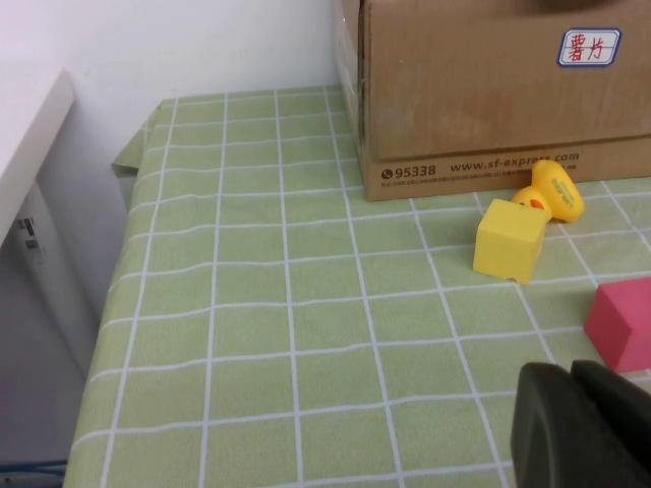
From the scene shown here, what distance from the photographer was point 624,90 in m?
0.409

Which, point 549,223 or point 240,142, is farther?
point 240,142

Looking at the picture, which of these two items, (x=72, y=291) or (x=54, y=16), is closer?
(x=54, y=16)

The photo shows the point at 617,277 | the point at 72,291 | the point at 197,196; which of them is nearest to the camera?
the point at 617,277

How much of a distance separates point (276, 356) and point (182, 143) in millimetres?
254

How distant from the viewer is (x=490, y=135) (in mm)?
423

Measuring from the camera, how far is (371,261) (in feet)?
1.341

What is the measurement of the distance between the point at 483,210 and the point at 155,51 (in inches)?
13.43

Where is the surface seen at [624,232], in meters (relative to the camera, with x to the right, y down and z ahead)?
(0.204, -0.014, 0.420)

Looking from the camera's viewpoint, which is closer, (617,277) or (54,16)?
(617,277)

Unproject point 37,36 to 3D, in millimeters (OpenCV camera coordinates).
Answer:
(-259, -197, 563)

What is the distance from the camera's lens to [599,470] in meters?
0.076

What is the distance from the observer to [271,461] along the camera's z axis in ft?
1.001

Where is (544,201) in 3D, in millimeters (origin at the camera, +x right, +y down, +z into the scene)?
(147, -34, 410)

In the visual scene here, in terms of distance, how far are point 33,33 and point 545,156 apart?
0.457m

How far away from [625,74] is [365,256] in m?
0.205

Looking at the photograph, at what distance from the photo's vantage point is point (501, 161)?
1.446 ft

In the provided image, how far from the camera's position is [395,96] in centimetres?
39.7

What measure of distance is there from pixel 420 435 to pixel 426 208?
18.6 cm

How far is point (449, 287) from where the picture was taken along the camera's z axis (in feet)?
1.274

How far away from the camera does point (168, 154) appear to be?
0.520m

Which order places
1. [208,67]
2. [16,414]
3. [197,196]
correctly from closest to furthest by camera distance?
1. [197,196]
2. [208,67]
3. [16,414]

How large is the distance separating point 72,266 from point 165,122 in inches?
7.51
